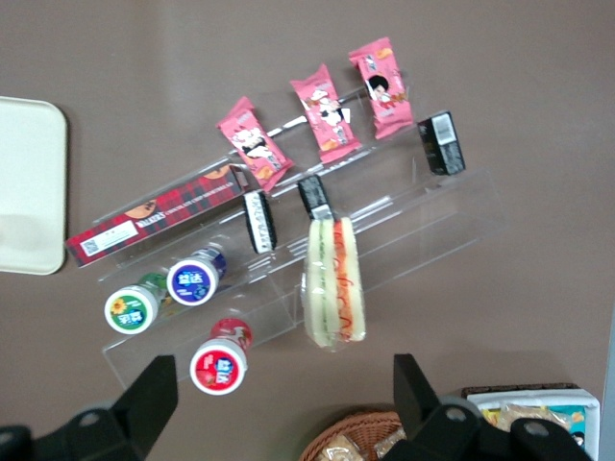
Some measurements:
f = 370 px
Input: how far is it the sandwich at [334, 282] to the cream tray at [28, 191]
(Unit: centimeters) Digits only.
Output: 51.0
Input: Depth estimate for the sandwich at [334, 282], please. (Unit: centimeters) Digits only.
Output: 37.9
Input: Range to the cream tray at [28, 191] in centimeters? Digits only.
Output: 56.6
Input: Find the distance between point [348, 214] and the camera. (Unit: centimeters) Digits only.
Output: 58.5
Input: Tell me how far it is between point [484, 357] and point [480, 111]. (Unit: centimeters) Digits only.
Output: 40.6
